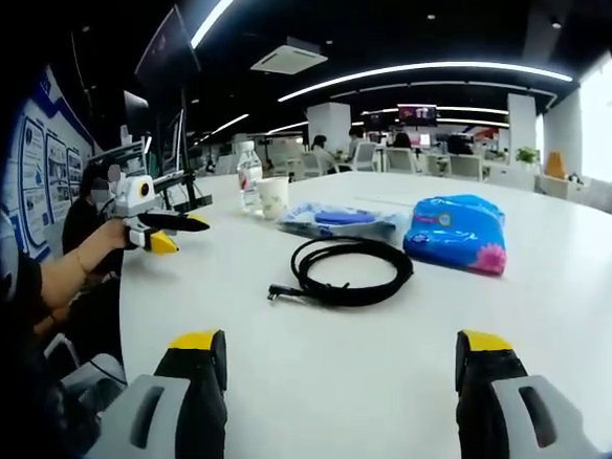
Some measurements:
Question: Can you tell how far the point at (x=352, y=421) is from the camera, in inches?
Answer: 3.5 in.

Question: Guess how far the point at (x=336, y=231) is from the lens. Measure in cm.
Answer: 32.6 cm.

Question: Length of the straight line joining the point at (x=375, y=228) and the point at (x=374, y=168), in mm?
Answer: 3081 mm.

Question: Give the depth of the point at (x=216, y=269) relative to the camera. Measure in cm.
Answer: 28.5 cm.

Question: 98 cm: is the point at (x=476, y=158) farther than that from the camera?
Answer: Yes.

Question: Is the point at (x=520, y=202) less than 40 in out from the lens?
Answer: Yes.

